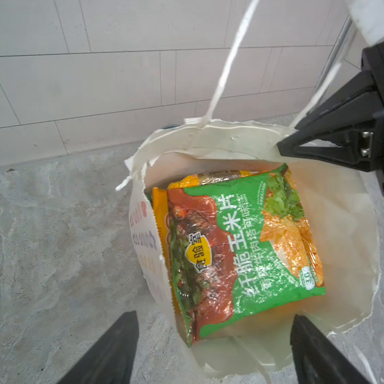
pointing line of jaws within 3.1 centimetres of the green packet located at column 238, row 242 no
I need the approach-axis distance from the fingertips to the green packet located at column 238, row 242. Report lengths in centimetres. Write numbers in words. twelve centimetres
